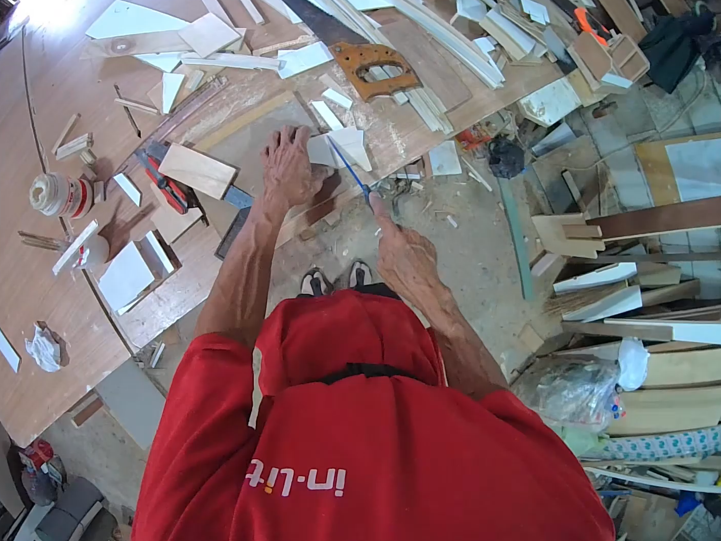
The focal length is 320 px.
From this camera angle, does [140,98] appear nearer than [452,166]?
Yes

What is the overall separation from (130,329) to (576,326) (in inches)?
78.01

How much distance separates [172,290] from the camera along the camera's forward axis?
1.613 feet

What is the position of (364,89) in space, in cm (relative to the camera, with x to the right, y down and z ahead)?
(1.3, -32.3, 49.6)

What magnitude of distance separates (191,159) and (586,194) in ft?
5.760

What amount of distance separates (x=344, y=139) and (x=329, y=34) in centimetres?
23.0

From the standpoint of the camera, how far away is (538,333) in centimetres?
154.5

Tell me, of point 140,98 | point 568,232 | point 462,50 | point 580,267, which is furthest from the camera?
point 580,267

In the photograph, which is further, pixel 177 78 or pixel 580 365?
pixel 580 365

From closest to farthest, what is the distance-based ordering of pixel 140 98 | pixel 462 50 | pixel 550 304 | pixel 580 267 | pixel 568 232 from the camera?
pixel 140 98
pixel 462 50
pixel 568 232
pixel 580 267
pixel 550 304

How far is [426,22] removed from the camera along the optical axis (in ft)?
1.642

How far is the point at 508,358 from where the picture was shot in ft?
4.998

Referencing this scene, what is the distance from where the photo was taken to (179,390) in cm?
24.6

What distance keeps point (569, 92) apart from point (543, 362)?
137.7 cm

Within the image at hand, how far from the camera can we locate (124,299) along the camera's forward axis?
44.0cm

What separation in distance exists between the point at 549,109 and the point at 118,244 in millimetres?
997

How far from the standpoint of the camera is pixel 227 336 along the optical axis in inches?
12.16

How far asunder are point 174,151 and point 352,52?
36.5cm

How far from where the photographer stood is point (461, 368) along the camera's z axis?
376 millimetres

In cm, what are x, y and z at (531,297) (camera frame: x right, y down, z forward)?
(91.9, 14.3, 150.4)

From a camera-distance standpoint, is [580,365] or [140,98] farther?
[580,365]

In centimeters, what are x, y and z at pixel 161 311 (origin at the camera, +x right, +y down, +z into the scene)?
(-36.2, 7.7, 48.8)

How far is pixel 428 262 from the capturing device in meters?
0.406
